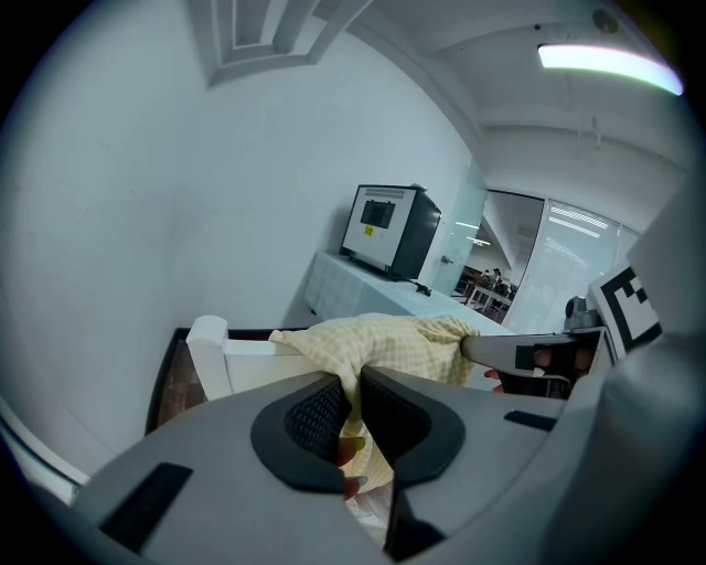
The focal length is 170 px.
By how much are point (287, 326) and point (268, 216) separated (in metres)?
0.816

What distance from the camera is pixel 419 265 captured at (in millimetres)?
1014

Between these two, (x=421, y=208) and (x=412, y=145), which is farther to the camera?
(x=412, y=145)

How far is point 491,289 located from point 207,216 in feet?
16.308

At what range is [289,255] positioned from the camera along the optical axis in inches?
41.91

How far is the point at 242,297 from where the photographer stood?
3.281 ft

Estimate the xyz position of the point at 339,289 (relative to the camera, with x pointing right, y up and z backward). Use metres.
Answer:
(-0.069, -0.033, -0.870)

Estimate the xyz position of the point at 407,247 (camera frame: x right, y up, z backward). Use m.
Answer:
(0.287, 0.186, -0.829)

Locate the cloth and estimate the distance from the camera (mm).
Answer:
(381, 345), 117 mm

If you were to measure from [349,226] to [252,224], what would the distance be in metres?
0.597

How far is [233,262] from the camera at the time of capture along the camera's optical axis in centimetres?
90.0

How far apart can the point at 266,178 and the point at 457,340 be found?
1129 millimetres

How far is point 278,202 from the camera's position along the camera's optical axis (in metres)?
0.905

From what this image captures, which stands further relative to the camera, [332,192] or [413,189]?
[332,192]

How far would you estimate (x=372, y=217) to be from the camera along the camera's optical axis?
89.5 centimetres

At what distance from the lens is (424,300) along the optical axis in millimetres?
720

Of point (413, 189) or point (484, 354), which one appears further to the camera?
point (413, 189)

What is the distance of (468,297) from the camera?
368.5 cm
